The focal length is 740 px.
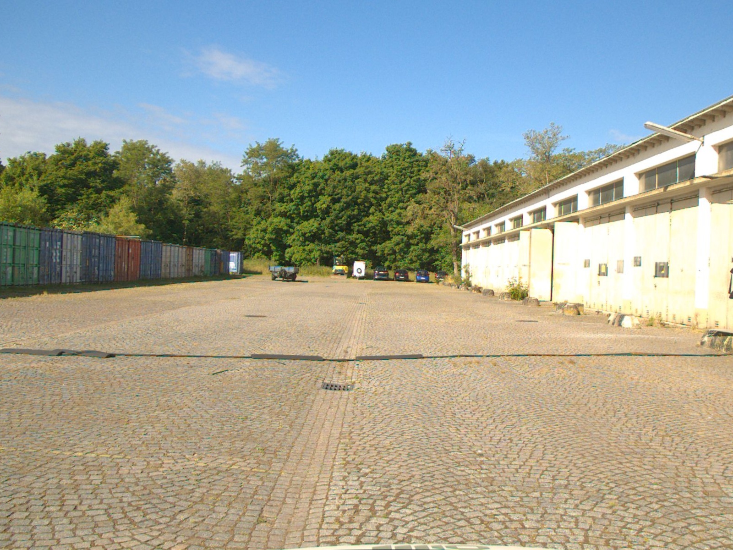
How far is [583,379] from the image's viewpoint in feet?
34.7

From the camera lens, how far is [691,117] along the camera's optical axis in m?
20.2

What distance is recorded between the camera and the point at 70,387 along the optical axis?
9.08m

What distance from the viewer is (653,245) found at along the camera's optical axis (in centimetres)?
2399

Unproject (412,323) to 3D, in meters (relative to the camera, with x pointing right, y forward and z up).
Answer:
(1.34, 21.43, -1.35)

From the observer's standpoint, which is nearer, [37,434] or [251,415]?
[37,434]

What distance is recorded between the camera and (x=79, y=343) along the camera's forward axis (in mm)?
13897

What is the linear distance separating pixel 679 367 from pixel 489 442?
6420 millimetres

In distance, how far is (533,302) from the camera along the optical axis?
103 ft

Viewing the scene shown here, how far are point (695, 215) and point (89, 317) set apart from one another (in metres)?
17.1

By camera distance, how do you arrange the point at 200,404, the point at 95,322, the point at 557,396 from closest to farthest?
1. the point at 200,404
2. the point at 557,396
3. the point at 95,322

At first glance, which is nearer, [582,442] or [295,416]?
[582,442]

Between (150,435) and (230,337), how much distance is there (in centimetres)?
912

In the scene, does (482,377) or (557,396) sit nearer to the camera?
(557,396)

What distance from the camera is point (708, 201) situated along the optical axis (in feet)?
65.5

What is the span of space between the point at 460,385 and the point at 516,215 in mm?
37741

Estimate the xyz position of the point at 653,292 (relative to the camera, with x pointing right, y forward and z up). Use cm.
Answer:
(941, 2393, -54)

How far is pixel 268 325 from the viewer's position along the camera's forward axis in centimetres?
1937

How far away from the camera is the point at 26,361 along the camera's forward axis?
11.4 m

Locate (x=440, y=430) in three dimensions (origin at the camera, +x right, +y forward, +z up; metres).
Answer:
(0.74, 7.29, -1.46)

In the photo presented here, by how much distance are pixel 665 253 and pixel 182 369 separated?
1720 cm

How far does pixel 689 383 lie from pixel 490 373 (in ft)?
9.27

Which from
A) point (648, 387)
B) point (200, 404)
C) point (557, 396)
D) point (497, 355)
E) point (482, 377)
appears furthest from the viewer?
point (497, 355)
